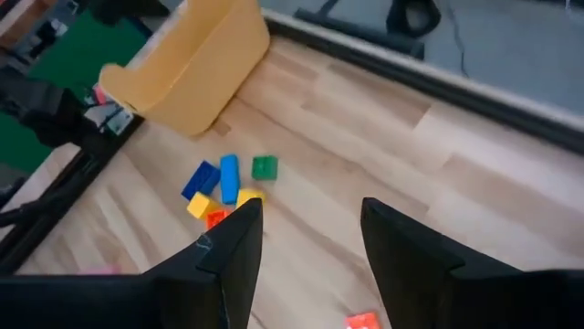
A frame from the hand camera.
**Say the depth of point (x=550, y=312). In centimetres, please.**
3.9 centimetres

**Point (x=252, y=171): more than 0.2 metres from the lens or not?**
yes

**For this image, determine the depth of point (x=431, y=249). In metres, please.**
0.067 metres

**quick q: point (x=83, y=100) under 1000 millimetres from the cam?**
yes

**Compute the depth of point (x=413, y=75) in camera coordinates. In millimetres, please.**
399 millimetres

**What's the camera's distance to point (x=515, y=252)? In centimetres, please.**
29.3 centimetres

